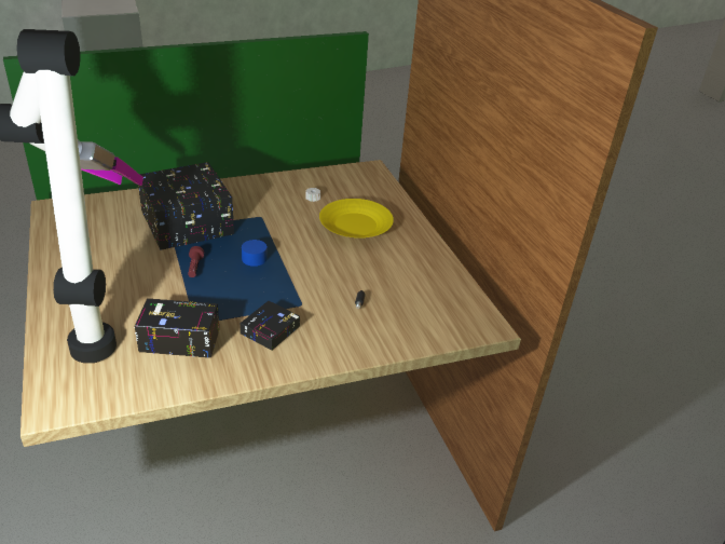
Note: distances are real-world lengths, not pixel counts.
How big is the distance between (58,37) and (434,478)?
1.356 m

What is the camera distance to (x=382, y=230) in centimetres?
156.7

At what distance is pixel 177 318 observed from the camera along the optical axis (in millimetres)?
1213

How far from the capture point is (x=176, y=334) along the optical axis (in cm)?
119.9

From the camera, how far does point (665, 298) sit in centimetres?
250.7

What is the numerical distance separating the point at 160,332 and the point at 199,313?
7.5cm

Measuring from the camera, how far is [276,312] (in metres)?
1.299

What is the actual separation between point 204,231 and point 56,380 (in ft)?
1.543

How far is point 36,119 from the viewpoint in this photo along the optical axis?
1.065 meters

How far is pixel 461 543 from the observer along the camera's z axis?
167.7 cm

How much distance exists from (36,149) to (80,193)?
30.75 inches

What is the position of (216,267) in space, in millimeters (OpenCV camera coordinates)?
(-301, -10, 1444)

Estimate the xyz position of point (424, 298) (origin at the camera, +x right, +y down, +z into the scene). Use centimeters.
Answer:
(12.2, 5.2, 140.8)

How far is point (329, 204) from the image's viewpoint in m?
1.631

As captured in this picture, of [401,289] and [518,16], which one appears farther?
[401,289]

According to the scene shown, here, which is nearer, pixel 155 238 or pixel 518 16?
pixel 518 16

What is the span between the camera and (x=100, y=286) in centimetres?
114.9

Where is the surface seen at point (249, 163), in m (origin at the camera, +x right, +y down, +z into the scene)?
(-0.313, -0.301, 1.948)

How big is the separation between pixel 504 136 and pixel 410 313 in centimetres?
39.0

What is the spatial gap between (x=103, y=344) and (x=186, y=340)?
0.464ft
